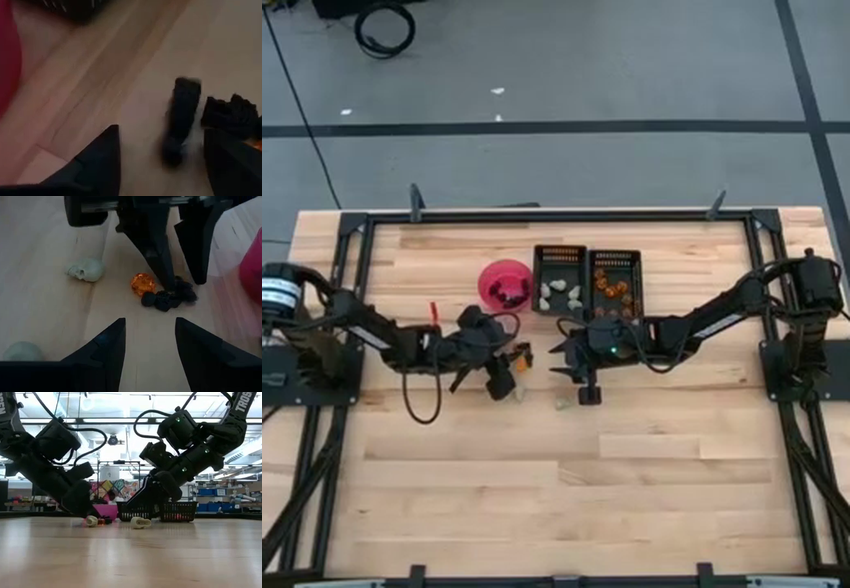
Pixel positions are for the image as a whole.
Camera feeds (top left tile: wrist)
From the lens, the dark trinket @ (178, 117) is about 107mm away.
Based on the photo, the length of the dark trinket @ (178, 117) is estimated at 39mm.
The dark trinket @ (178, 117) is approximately 10mm in width.
